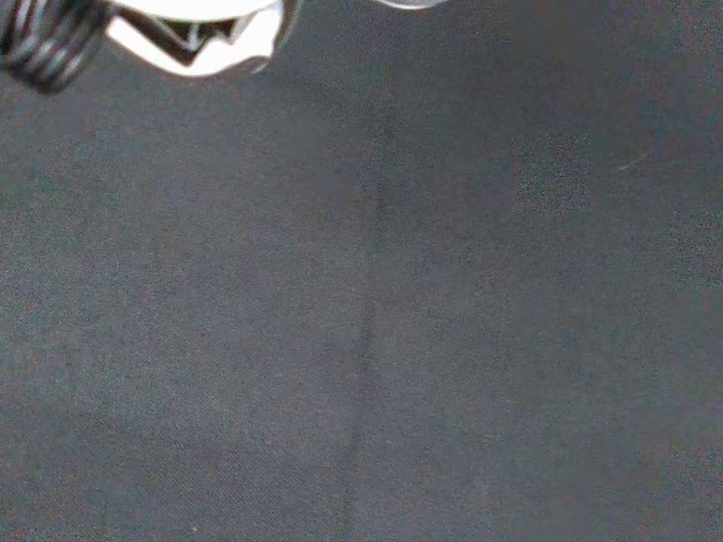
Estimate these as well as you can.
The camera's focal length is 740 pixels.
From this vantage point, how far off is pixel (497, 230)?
30.3 centimetres
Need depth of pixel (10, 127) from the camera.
23.8 centimetres
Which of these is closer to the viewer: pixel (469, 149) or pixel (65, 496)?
Pixel (65, 496)
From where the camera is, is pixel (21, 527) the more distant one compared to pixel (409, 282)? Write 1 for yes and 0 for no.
0
